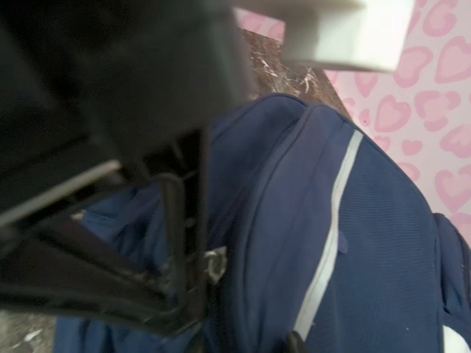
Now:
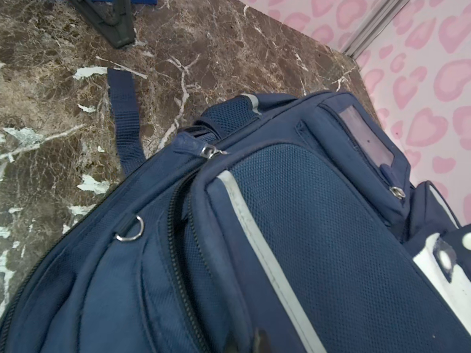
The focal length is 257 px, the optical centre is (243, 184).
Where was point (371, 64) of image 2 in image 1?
hidden
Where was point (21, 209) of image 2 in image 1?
[39, 332]
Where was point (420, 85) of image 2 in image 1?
[380, 73]
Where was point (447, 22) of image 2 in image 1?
hidden
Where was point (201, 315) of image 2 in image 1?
moved
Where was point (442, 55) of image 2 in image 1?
hidden
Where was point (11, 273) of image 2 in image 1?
out of view
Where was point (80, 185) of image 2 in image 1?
hidden
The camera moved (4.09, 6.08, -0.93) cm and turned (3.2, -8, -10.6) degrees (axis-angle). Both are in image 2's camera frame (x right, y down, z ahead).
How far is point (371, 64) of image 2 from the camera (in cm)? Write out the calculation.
Match in image 1: hidden, so can't triangulate
Estimated depth ≈ 64.4 cm
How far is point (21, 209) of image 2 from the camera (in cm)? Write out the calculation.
Match in image 1: (39, 332)
Lens distortion: small, but non-square pixels can throw off triangulation
Estimated depth ≈ 19.5 cm
